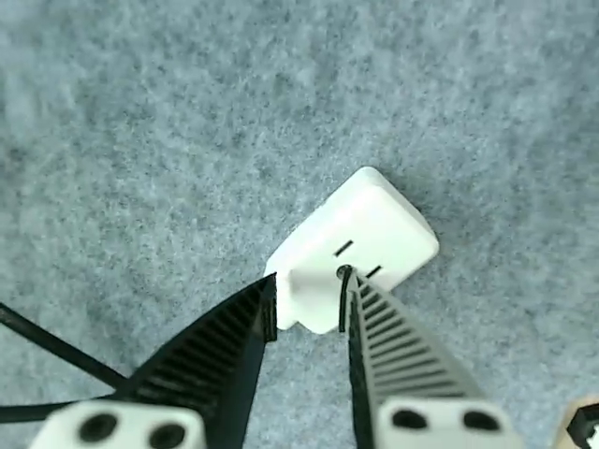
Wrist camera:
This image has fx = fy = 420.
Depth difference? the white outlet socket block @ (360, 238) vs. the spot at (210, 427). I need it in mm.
Estimated 52 millimeters.
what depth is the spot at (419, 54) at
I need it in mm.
122 millimeters, roughly.
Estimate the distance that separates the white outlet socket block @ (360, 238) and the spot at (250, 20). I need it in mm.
Estimated: 70 millimeters.
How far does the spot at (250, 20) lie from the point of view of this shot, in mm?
I'd estimate 118 millimeters.
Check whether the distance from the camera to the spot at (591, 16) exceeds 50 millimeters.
yes
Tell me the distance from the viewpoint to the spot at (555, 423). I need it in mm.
188 millimeters or so.
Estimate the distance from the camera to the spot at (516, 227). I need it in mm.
It's about 146 millimeters away.
